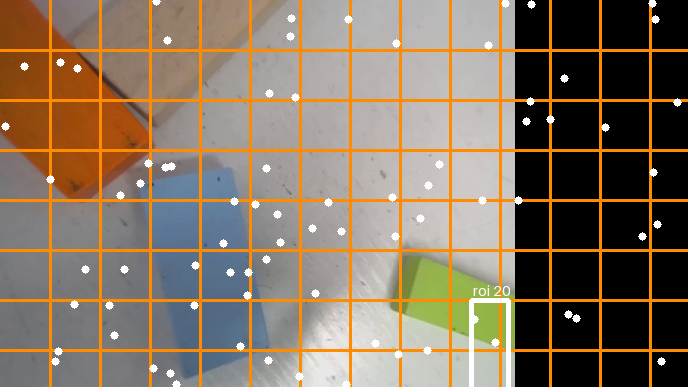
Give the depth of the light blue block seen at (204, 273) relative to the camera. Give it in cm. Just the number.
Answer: 12.7
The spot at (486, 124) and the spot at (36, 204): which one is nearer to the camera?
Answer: spot at (36, 204)
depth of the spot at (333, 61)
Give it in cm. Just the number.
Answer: 14.9
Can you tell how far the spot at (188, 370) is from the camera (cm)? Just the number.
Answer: 12.4
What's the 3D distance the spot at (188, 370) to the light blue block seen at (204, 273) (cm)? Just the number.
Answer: 2.9
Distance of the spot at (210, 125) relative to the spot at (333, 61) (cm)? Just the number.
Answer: 5.6
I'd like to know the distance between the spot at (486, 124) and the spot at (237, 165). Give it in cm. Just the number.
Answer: 12.5
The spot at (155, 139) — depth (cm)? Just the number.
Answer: 13.4
